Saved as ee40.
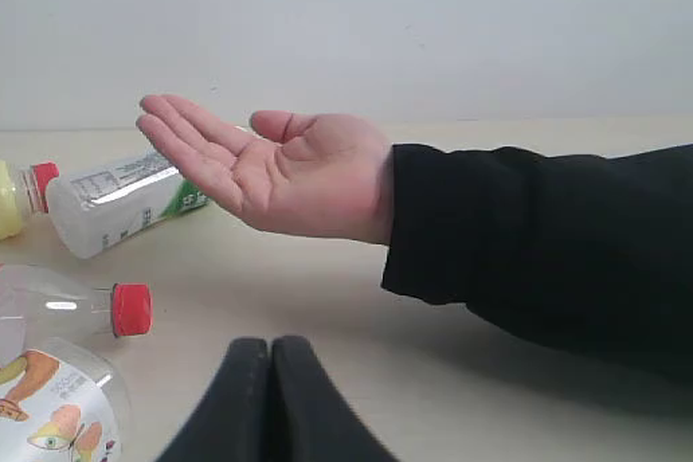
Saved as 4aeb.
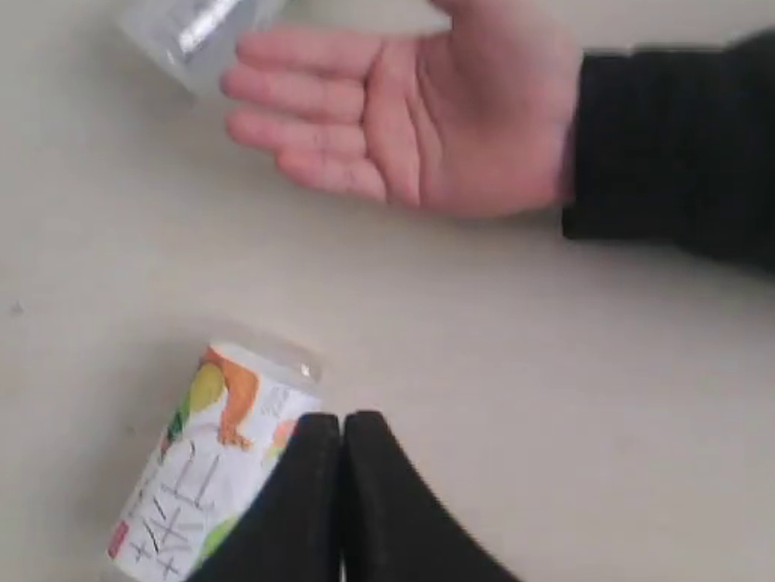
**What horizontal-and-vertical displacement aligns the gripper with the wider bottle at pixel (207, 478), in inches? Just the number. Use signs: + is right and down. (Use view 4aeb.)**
-2.2, +5.4

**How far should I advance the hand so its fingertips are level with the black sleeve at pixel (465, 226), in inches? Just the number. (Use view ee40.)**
7.5

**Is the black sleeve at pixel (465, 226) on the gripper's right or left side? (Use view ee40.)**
right

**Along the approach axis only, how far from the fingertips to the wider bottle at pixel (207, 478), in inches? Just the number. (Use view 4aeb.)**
7.2

